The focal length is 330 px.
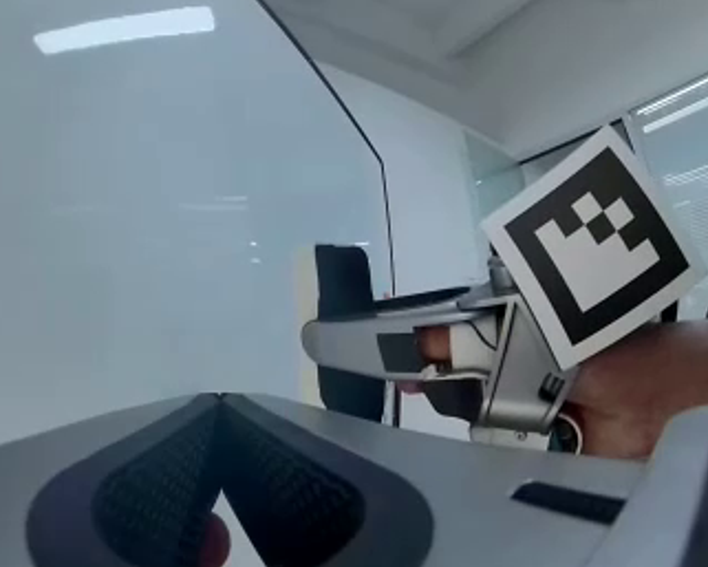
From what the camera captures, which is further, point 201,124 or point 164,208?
point 201,124

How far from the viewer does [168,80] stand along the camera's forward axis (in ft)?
0.774

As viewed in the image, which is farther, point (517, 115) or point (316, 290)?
point (517, 115)

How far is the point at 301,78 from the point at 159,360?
55.0cm

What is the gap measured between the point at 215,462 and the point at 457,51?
10.469 ft

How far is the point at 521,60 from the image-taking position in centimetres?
234.8

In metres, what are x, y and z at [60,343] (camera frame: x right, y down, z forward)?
(-0.172, 0.045, 0.150)

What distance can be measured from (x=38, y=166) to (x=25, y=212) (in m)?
0.032

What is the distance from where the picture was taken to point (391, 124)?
6.222 ft

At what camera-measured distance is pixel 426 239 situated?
1917 mm

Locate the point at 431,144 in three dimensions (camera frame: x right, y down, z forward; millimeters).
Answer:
(532, -867, 2115)

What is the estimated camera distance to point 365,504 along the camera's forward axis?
2.42 inches

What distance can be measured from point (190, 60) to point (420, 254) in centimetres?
167.3

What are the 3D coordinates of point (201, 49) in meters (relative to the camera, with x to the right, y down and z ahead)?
(-0.150, -0.257, 0.281)

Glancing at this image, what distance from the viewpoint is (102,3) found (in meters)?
0.157

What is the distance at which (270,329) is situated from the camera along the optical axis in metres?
0.393

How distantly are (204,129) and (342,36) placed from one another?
2.193m

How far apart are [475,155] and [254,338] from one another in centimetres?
256.7

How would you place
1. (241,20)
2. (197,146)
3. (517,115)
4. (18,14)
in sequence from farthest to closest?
1. (517,115)
2. (241,20)
3. (197,146)
4. (18,14)

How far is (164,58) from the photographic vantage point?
0.229m

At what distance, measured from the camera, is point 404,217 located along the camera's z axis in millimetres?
1819

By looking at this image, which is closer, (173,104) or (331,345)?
(331,345)

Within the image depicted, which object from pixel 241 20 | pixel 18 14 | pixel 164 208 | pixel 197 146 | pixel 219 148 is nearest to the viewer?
pixel 18 14
